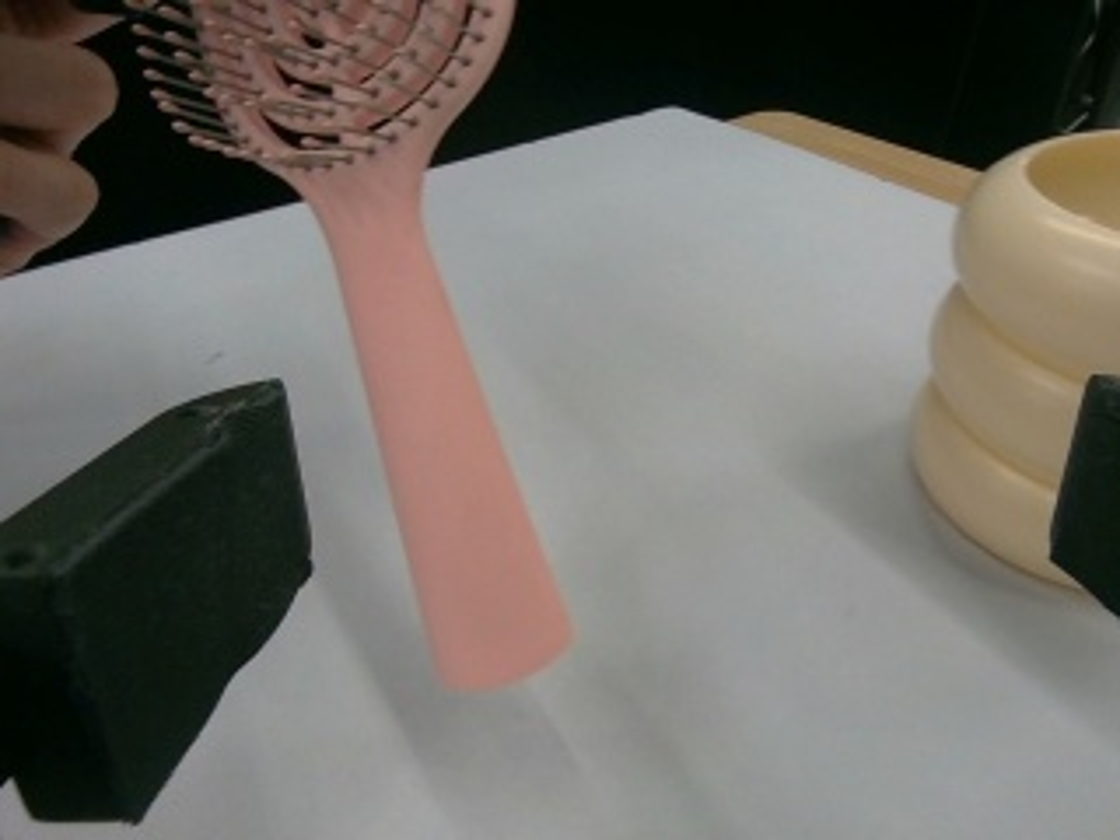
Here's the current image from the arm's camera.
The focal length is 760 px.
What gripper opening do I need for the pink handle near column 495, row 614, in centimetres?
Approximately 2 cm
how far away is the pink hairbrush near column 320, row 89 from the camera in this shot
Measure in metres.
Approximately 0.14 m
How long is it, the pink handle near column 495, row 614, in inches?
Approximately 4 in
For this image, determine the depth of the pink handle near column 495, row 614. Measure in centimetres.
Approximately 15 cm
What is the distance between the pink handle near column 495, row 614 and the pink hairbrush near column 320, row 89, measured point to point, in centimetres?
Approximately 11 cm
